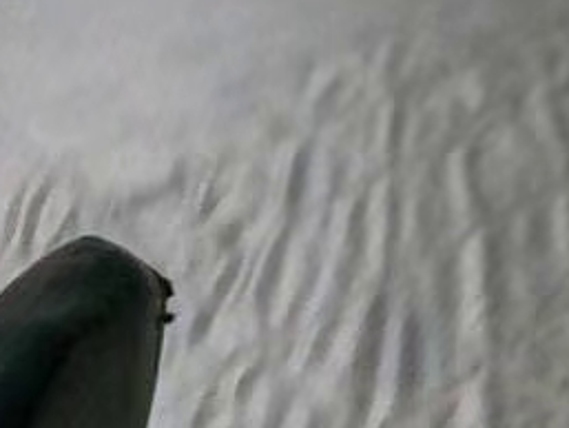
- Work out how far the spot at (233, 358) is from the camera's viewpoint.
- 22.1 inches
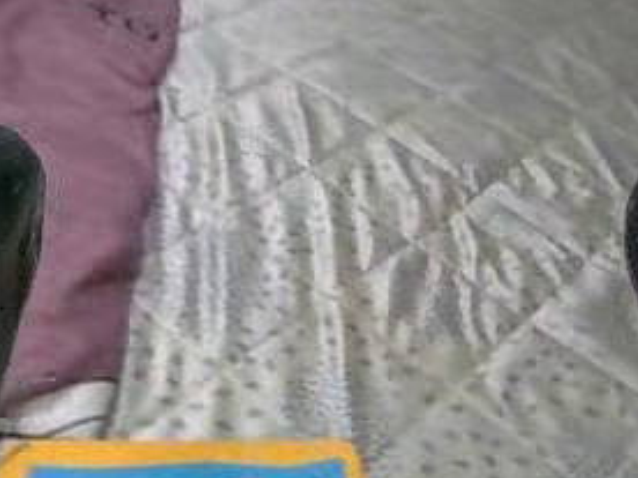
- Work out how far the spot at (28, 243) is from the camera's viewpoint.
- 3.9 inches
